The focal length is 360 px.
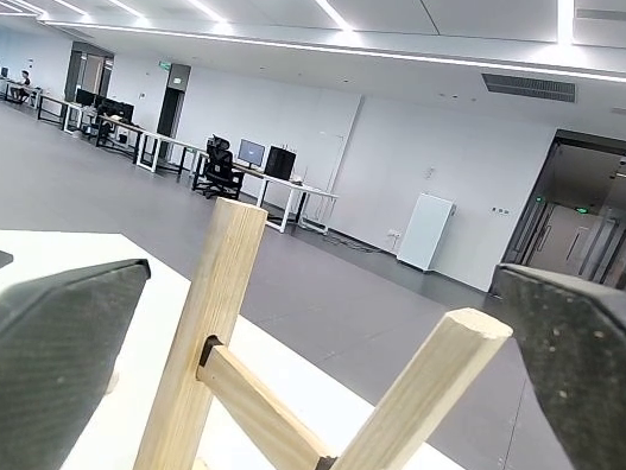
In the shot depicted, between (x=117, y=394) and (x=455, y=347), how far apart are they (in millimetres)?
343

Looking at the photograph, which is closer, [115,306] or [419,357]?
[115,306]

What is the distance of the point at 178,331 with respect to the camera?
0.755 feet

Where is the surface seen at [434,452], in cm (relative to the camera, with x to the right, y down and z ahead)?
(13.9, 25.0, 40.1)

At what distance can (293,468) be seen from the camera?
0.172 m

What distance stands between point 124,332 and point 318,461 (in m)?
0.125

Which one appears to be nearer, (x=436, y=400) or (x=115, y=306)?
(x=115, y=306)

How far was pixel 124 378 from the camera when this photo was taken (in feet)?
1.228

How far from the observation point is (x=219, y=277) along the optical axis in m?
0.227

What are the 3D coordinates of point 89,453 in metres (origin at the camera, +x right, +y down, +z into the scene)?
(-0.172, 0.170, 0.279)

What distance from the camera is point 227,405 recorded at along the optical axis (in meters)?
0.207

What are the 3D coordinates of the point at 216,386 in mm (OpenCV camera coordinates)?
(-57, 91, 215)

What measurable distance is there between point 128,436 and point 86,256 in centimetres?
41.7

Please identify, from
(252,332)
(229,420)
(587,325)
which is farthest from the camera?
(252,332)

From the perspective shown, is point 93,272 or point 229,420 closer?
point 93,272

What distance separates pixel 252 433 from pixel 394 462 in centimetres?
8.4

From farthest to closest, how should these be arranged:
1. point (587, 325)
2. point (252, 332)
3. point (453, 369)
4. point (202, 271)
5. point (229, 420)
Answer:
point (252, 332) > point (229, 420) > point (202, 271) > point (453, 369) > point (587, 325)

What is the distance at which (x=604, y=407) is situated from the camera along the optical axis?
57mm

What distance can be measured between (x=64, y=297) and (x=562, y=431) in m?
0.096

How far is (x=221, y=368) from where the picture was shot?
8.53 inches

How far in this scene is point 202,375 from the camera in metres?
0.226

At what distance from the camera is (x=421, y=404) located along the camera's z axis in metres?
0.136

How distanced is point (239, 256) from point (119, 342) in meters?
0.153
